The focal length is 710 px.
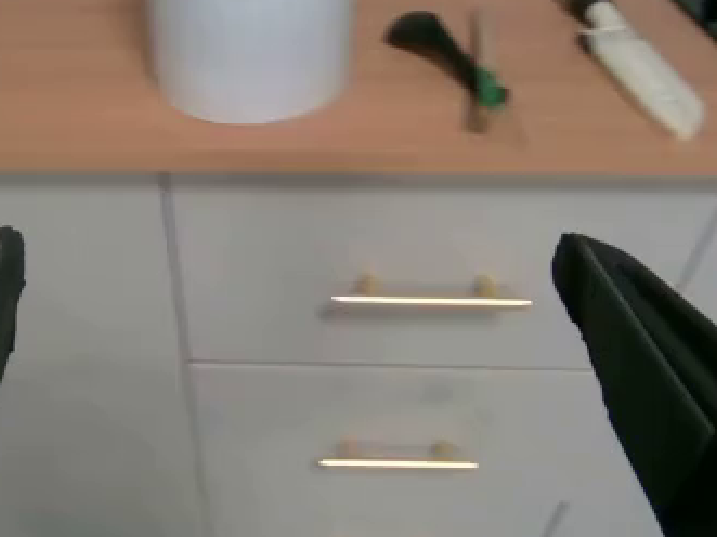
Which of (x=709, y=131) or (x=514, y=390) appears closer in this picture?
(x=709, y=131)

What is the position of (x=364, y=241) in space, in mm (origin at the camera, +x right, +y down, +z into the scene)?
(2, -21, 557)

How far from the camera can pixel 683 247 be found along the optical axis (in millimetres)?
580

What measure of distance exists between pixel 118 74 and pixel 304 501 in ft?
1.707

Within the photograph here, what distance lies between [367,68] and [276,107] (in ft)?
0.355

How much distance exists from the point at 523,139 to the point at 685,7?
0.919 ft

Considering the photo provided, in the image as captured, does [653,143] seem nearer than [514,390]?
Yes

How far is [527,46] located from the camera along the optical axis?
24.33 inches

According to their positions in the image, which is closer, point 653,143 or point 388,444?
point 653,143

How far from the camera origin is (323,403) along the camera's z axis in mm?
694

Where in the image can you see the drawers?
(429, 297)

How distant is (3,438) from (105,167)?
41.1 centimetres

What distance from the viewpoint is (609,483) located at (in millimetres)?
807

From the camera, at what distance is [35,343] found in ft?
2.020

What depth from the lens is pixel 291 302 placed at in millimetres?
598

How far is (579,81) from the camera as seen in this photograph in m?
0.580

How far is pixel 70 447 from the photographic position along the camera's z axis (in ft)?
2.409

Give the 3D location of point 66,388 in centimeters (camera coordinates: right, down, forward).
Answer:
(-29.0, 12.0, 66.5)
